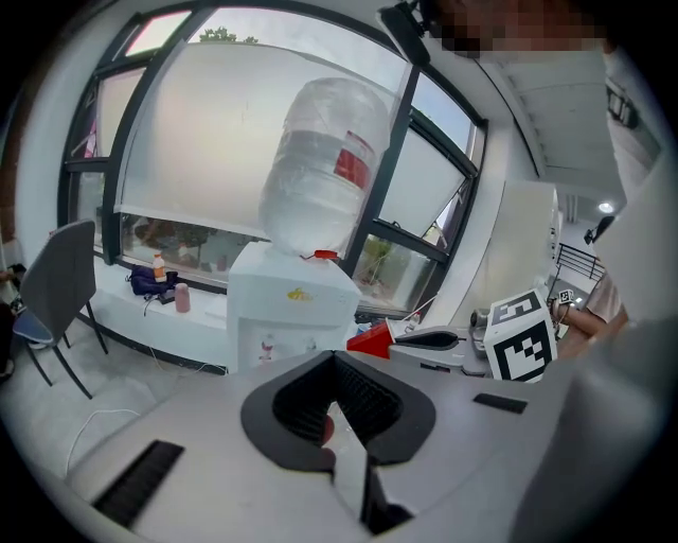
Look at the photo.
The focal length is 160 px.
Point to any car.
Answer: The camera can't see the car from here.
How far do you reckon the cup seen at (371,339) is from the surface at (482,249)? Give it in mm. A rough figure will do. Answer in a sentence.
Answer: The Euclidean distance from the cup seen at (371,339) to the surface at (482,249) measures 1381 mm.
